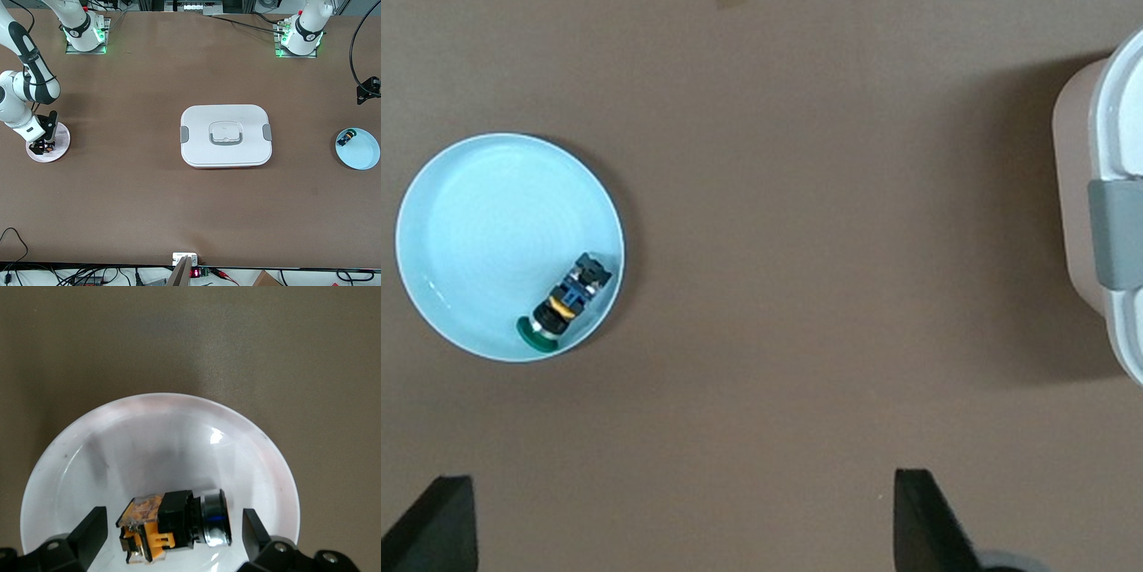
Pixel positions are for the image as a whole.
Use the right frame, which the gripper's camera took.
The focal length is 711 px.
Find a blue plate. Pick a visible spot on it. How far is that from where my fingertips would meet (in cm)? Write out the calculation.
Where the fingertips would meet: at (689, 483), depth ≈ 16.4 cm
Blue plate: at (482, 229), depth ≈ 57.7 cm
Forward = object depth − fingertip depth = 57.7 − 16.4 = 41.3 cm
Right of the fingertips ≈ -19.5 cm
Down from the fingertips ≈ -5.2 cm
Total distance = √(forward² + right² + down²) = √(41.3² + (-19.5)² + (-5.2)²) = 46.0 cm
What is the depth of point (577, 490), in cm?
60.9
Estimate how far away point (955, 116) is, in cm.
54.3
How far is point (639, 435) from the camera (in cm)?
59.8
